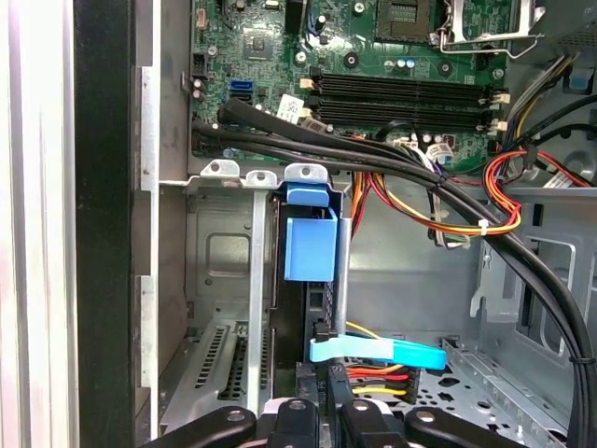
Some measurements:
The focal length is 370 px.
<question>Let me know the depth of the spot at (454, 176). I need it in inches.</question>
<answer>11.6 inches</answer>
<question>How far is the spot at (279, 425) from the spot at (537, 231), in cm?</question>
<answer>23.4 centimetres</answer>
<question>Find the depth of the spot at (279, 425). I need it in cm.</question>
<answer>10.2 centimetres</answer>
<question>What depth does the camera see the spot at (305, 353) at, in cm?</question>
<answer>16.0 centimetres</answer>
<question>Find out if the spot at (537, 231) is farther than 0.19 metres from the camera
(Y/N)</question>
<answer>Y</answer>
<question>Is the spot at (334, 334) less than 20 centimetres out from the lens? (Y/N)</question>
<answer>Y</answer>
